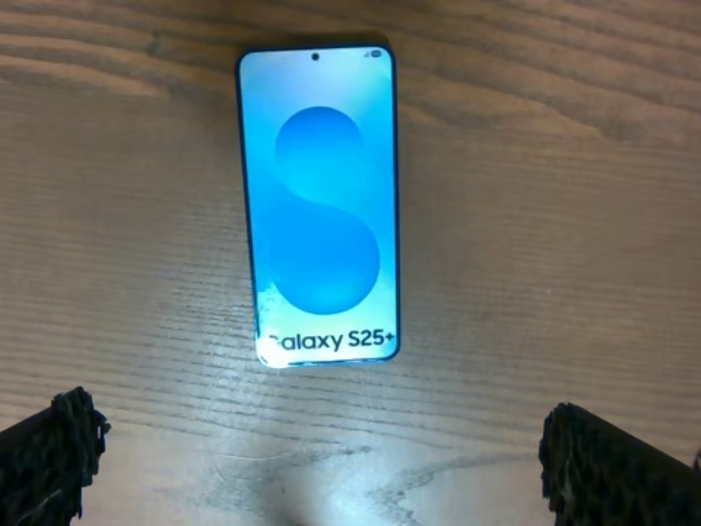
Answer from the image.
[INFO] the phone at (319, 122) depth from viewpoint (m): 0.224
